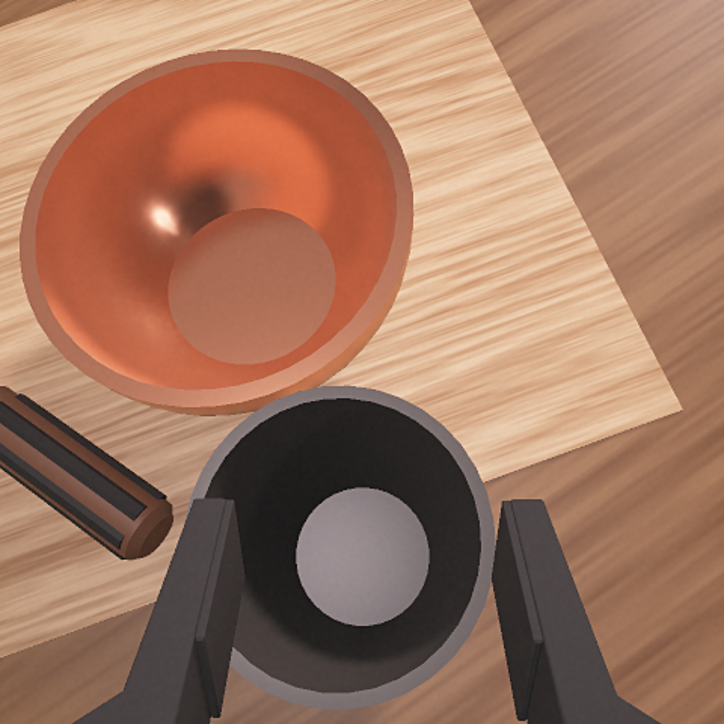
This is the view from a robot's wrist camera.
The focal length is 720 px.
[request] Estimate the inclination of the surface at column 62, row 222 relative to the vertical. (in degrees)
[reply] 8
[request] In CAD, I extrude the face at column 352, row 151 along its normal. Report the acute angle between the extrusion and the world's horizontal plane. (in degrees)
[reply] 18
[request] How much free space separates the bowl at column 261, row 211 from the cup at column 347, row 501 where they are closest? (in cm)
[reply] 1.2
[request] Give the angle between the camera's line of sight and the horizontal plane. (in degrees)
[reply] 71
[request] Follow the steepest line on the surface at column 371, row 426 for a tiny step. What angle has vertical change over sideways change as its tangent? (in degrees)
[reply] 82
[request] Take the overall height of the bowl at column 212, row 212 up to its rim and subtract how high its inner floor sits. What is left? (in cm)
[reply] 4.9
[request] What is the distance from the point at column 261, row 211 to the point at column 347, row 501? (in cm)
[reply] 11.0
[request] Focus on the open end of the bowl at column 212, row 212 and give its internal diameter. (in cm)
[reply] 10.6
